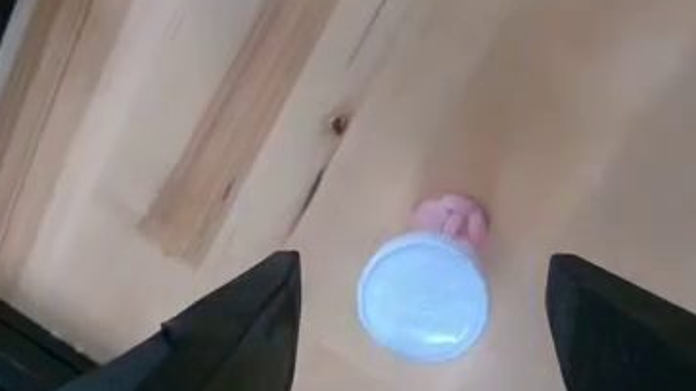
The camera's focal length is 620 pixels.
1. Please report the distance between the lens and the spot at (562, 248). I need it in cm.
about 17.4 cm
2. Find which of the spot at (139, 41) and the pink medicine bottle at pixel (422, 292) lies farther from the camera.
the spot at (139, 41)
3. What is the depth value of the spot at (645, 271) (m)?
about 0.170 m
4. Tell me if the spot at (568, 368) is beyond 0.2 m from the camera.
no
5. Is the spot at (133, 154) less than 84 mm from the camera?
no
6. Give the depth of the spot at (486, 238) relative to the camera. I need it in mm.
about 179 mm
